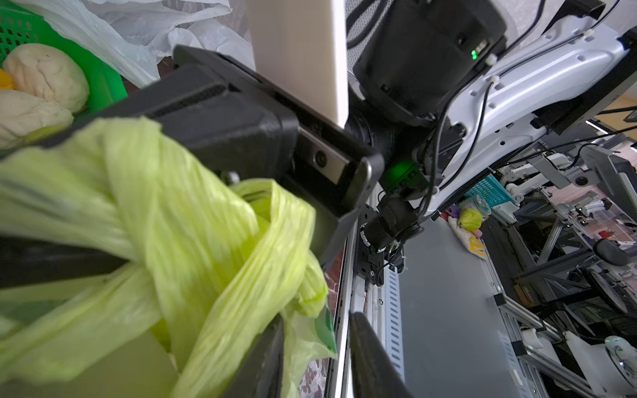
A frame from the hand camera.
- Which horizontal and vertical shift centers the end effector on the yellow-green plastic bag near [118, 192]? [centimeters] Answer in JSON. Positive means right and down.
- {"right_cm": -4.6, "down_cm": -6.6}
